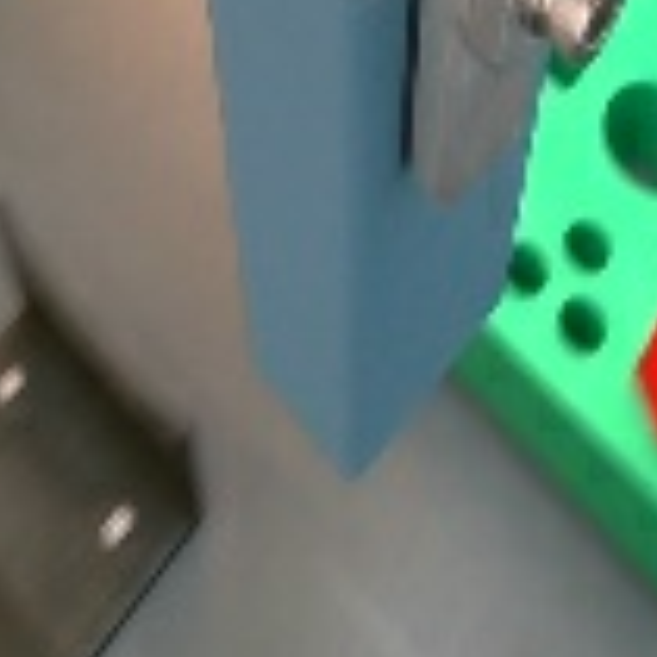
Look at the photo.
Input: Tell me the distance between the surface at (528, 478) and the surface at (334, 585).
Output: 3.9 inches
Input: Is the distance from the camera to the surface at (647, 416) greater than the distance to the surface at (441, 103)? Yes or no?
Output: yes
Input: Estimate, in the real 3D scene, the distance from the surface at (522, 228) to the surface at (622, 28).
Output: 4.4 inches
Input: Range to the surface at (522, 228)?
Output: 17.8 inches
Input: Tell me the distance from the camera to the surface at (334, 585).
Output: 17.4 inches
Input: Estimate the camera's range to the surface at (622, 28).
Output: 19.6 inches
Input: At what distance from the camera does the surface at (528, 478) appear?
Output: 18.2 inches
